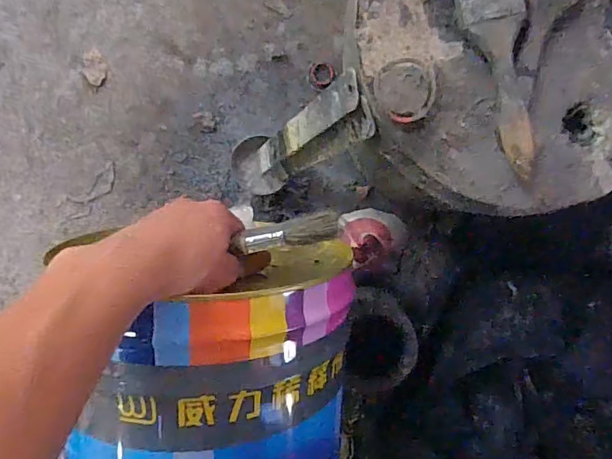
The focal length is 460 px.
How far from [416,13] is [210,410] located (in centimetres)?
31.7

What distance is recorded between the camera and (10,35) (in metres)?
0.675

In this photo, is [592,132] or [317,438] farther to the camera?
[317,438]

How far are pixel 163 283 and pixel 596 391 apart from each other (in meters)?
0.643

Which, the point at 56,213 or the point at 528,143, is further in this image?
the point at 56,213

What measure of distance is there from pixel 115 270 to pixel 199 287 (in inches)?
2.99

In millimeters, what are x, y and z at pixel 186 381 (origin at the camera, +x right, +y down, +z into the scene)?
(-81, 104, 323)

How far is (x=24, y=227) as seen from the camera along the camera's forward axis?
2.262 ft

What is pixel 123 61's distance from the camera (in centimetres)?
68.0

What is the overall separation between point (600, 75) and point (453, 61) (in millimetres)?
108

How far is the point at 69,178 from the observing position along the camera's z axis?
0.689 metres

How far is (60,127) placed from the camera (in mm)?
682

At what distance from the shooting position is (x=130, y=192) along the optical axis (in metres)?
0.686

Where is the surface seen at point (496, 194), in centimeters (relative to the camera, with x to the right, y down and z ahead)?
(14.0, -2.6, 33.0)

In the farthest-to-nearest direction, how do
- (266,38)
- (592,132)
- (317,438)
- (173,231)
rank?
1. (266,38)
2. (317,438)
3. (592,132)
4. (173,231)

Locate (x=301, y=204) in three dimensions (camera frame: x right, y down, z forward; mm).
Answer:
(-5, -36, 676)

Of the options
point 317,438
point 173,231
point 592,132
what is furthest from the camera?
point 317,438

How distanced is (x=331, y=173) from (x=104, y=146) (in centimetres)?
32.5

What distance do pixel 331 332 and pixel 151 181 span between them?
41.8 cm

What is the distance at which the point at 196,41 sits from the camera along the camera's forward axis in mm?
671

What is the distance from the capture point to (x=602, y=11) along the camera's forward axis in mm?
315

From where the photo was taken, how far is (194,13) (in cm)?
66.5

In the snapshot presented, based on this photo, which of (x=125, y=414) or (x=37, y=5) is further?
(x=37, y=5)
